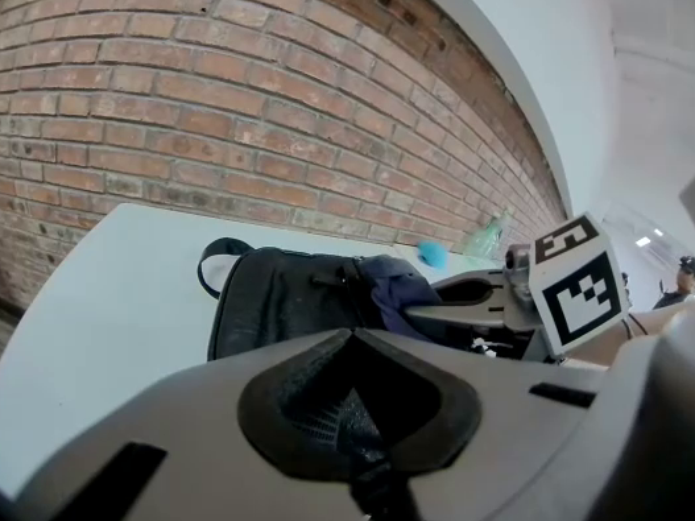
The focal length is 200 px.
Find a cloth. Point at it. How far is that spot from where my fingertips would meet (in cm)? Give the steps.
Where the fingertips would meet: at (362, 326), depth ≈ 11.0 cm
Cloth: at (397, 285), depth ≈ 20.2 cm
Ahead = object depth - fingertip depth = 20.2 - 11.0 = 9.2 cm
Right of the fingertips ≈ 4.3 cm
Down from the fingertips ≈ -0.1 cm
Straight-line distance = √(ahead² + right² + down²) = √(9.2² + 4.3² + (-0.1)²) = 10.2 cm
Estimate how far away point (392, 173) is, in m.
0.55
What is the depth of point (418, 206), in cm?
65.4
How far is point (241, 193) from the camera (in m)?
0.43
